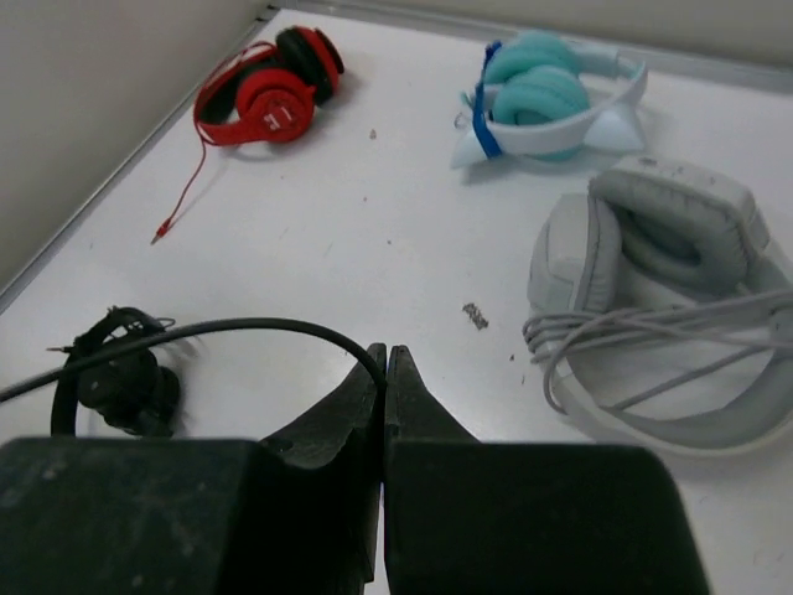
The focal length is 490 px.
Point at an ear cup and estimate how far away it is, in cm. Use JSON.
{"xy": [535, 48], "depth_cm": 43.7}
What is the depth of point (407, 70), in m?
0.597
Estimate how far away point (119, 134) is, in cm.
72.1
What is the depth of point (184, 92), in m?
0.768
